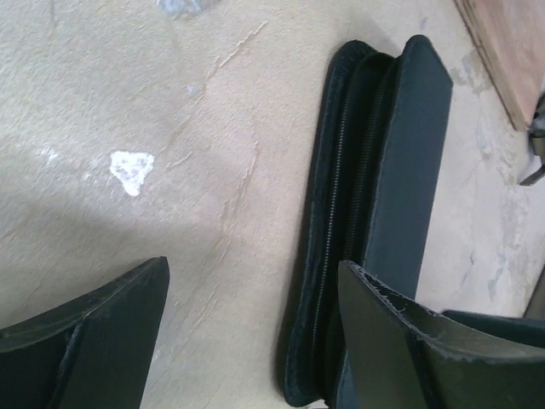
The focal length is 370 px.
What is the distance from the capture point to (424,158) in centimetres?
21.6

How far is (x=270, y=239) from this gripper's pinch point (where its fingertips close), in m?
0.041

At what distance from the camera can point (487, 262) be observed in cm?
38.9

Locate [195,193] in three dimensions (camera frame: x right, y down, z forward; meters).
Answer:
(-0.033, -0.005, 0.158)

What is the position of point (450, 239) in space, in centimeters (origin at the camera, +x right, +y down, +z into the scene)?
(15.9, 3.1, 32.4)

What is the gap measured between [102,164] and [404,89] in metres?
0.147

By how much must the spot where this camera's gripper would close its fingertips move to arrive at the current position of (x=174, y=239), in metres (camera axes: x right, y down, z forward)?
(-0.033, -0.011, 0.005)

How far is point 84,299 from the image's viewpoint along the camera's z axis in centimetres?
9.7

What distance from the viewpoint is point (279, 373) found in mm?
202

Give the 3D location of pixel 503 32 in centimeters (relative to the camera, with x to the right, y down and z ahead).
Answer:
(20.7, -15.4, 32.6)

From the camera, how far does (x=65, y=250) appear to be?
127 mm

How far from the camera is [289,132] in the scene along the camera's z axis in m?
0.189

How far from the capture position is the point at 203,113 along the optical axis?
0.157 metres

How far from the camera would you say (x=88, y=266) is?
13.3cm

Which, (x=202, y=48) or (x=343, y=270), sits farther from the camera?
(x=202, y=48)

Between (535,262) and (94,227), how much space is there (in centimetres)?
57.6

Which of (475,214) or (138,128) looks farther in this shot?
(475,214)

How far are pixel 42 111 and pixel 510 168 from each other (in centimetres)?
44.6

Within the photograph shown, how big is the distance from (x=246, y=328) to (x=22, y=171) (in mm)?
120

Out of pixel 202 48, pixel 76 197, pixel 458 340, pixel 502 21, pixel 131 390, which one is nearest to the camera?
pixel 458 340

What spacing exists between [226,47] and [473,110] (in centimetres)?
26.3

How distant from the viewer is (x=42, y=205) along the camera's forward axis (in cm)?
12.1

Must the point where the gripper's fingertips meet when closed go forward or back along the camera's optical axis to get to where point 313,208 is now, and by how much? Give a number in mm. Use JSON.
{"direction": "forward", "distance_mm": 49}

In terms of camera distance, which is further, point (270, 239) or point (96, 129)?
point (270, 239)

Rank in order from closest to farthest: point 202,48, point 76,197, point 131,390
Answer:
point 131,390, point 76,197, point 202,48

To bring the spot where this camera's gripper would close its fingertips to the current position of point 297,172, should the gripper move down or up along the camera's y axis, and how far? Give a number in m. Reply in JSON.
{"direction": "up", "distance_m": 0.043}

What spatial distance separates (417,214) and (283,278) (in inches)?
3.59
